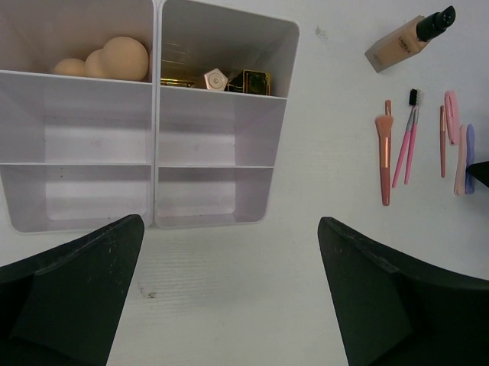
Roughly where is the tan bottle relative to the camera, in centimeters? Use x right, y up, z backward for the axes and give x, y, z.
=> (18.6, 16.5, -32.5)
